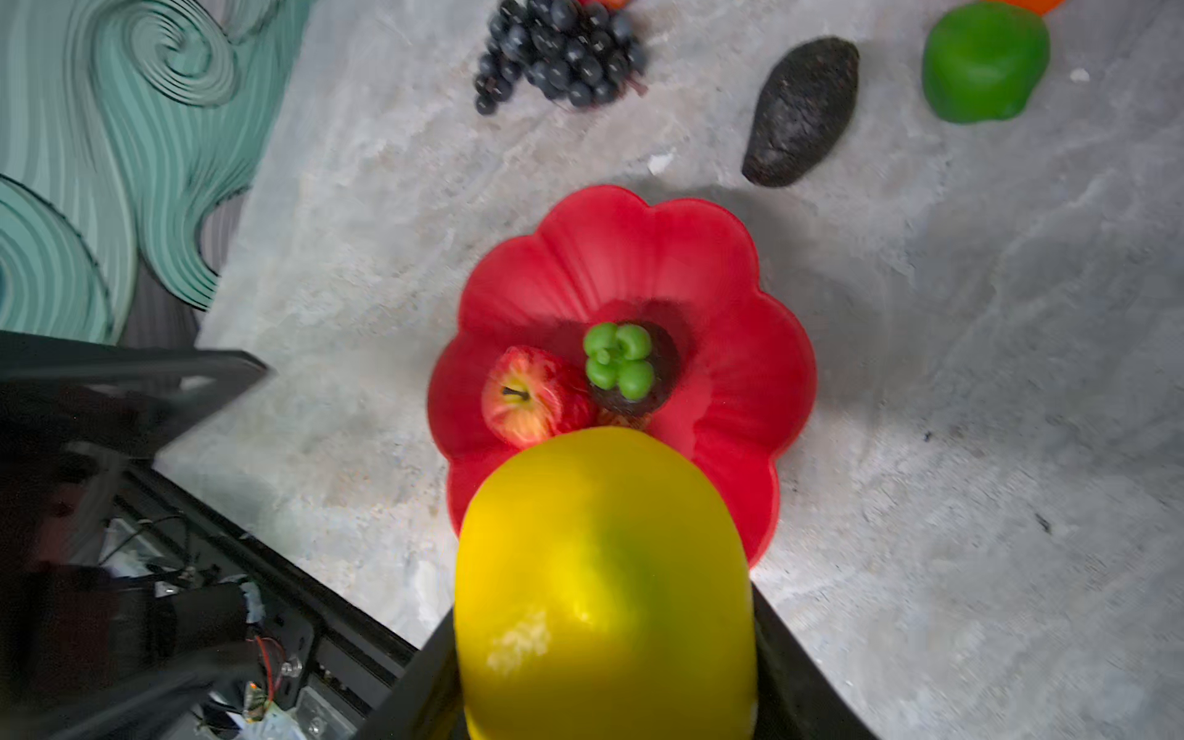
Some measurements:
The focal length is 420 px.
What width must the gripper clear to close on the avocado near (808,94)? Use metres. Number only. 0.054
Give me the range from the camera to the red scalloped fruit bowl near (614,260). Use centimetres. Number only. 30.2
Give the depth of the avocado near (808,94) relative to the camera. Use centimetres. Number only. 23.9
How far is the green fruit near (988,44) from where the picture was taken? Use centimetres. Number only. 21.7
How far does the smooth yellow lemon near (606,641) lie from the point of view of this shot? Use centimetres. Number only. 5.7
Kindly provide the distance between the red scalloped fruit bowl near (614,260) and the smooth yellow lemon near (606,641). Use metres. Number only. 0.266
